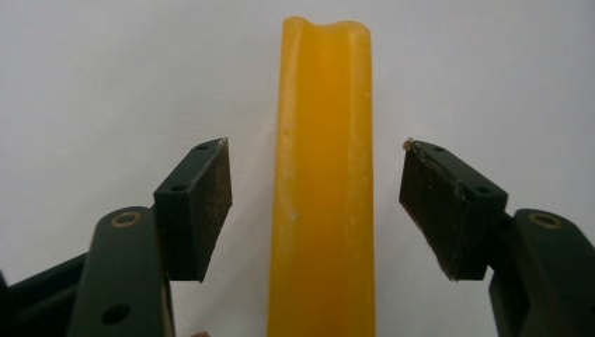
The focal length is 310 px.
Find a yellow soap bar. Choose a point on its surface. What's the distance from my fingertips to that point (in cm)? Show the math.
Where the fingertips would meet: at (311, 155), depth ≈ 10.8 cm
Yellow soap bar: at (320, 296), depth ≈ 7.9 cm
Ahead = object depth − fingertip depth = 7.9 − 10.8 = -2.9 cm
Right of the fingertips ≈ 0.1 cm
Down from the fingertips ≈ 3.8 cm
Total distance = √(ahead² + right² + down²) = √((-2.9)² + 0.1² + 3.8²) = 4.8 cm
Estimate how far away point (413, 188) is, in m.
0.101
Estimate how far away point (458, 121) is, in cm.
16.7
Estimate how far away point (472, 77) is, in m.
0.172
